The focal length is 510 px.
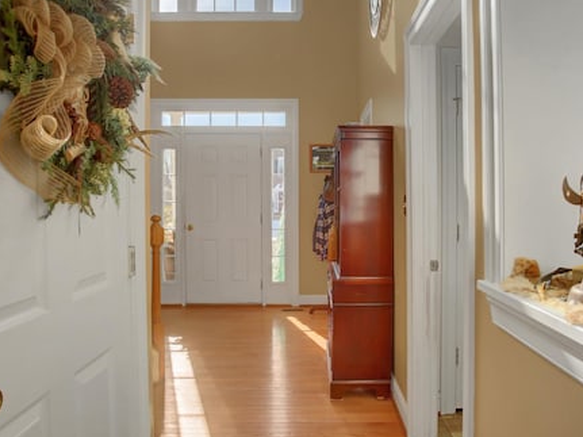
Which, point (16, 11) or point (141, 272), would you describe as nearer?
point (16, 11)

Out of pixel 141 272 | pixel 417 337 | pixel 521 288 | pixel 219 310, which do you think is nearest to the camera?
pixel 521 288

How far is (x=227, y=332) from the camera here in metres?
4.88

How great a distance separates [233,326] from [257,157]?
1963 mm

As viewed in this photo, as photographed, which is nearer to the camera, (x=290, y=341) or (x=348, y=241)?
(x=348, y=241)

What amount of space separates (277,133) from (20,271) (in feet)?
16.1

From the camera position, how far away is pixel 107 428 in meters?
1.58

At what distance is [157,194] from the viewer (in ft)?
19.6

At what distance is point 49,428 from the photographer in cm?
128

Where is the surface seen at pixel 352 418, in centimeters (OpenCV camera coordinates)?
(35, 114, 290)

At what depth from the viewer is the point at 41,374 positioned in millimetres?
1237

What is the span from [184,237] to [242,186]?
89 cm

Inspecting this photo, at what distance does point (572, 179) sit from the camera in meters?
1.33

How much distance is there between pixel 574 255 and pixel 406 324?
146 centimetres

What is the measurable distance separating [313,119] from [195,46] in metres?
1.59

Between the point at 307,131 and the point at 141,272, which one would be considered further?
the point at 307,131

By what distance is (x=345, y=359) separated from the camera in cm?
317

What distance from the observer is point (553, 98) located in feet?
4.33

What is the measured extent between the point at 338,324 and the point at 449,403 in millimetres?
785

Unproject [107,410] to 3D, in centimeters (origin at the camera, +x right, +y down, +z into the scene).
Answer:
(-54, 57, 159)

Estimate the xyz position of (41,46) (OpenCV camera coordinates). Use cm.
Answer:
(-50, -35, 107)

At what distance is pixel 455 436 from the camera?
2.61 meters

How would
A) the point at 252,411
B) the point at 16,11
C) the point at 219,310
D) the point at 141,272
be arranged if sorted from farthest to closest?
the point at 219,310 → the point at 252,411 → the point at 141,272 → the point at 16,11
